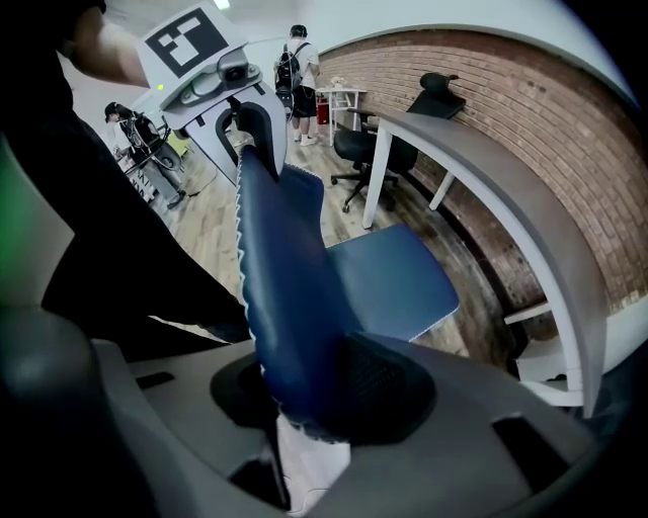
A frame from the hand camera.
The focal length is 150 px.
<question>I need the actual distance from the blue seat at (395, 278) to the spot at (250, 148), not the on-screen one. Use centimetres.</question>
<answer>45.9 cm</answer>
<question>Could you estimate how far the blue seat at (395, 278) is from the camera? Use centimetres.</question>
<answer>43.3 cm</answer>
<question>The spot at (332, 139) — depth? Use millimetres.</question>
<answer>1847 mm</answer>
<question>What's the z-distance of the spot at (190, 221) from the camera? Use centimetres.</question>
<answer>128.5 cm</answer>
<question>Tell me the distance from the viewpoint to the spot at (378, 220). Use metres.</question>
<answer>1.126 m</answer>
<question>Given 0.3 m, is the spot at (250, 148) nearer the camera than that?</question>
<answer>yes</answer>
